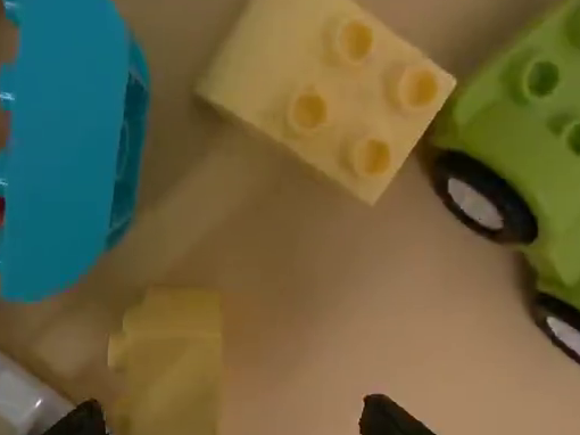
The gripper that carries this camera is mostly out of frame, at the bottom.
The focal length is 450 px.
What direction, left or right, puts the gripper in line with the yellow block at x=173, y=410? Left
